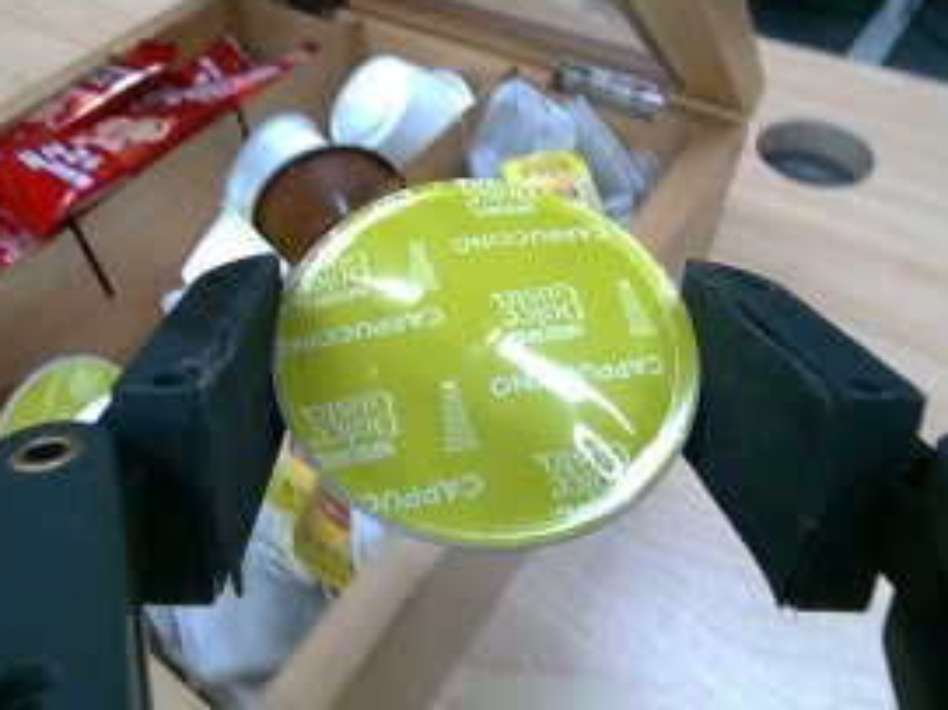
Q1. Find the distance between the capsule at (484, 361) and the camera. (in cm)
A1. Roughly 8.8 cm.

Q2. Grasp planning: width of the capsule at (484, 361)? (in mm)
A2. I'd say 47 mm.

